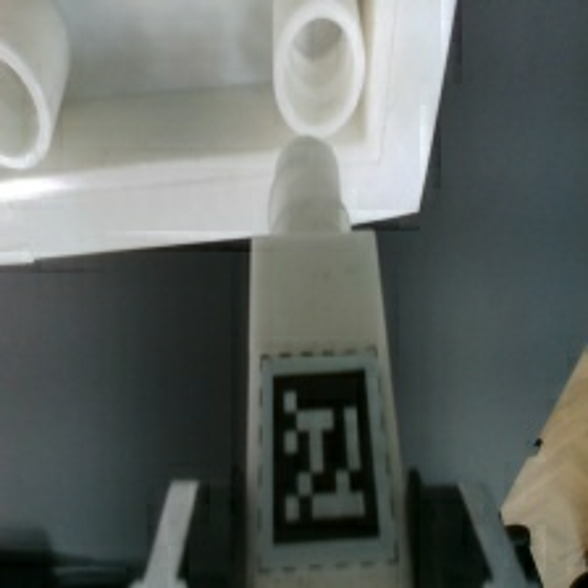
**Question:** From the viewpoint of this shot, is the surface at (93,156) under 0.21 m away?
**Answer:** yes

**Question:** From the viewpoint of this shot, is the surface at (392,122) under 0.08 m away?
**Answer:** no

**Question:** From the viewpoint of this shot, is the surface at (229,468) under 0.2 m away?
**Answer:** no

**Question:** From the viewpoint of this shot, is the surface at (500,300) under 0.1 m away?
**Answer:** no

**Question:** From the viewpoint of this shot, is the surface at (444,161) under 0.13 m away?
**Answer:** no

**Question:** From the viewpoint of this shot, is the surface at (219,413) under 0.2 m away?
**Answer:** no

